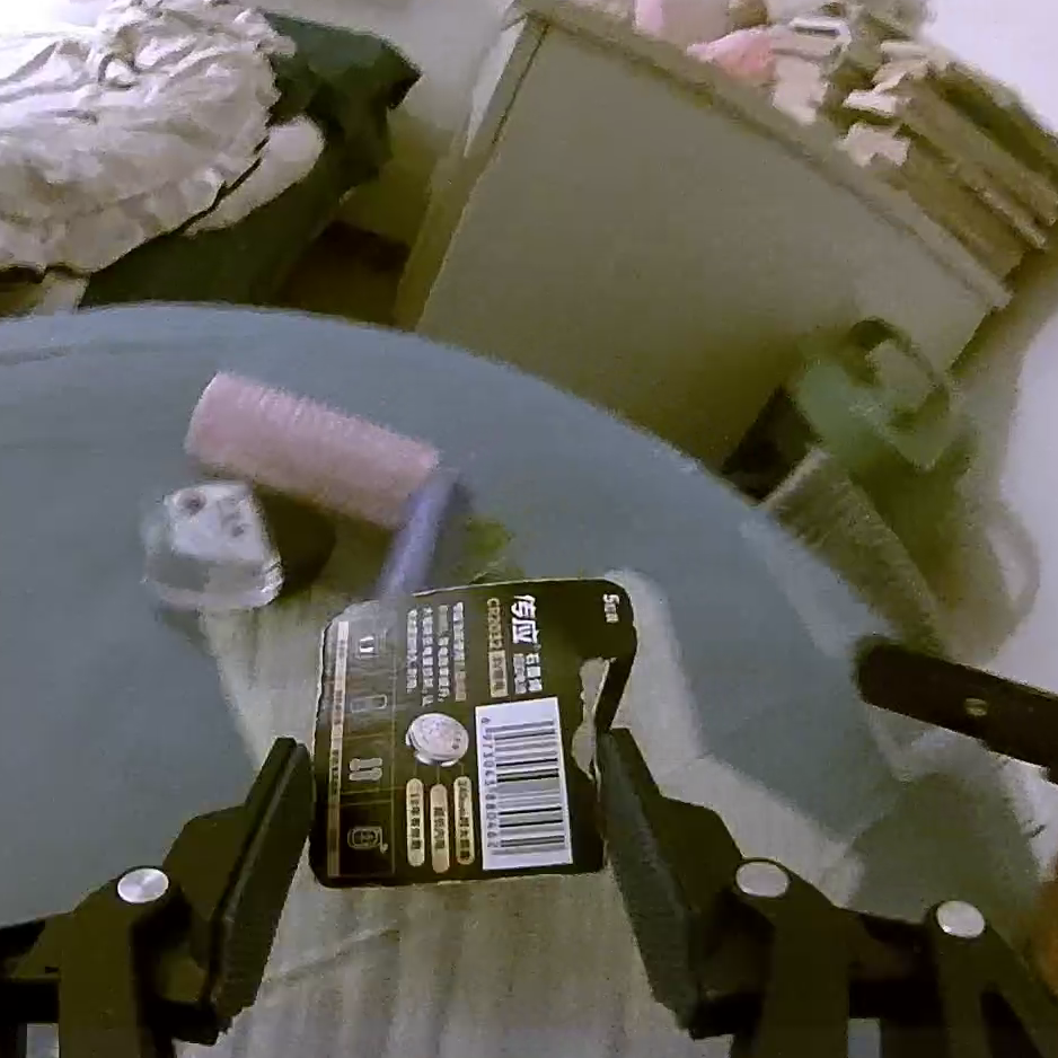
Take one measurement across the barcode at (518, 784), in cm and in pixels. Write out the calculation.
Physical size: about 1.5 cm
Edge pixels: (480, 787), (565, 781)
Apparent size = sqrt((565 - 480)^2 + (787 - 781)^2) = 85 px
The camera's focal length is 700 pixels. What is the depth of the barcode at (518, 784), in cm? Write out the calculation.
Distance from the camera = focal length * physical size / apparent size = 700 * 1.5 / 85 = 12.4 cm
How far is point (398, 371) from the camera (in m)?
0.275
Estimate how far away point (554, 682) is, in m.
0.129
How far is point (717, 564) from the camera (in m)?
0.273
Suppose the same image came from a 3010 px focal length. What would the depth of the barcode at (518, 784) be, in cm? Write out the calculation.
Distance from the camera = focal length * physical size / apparent size = 3010 * 1.5 / 85 = 53.1 cm
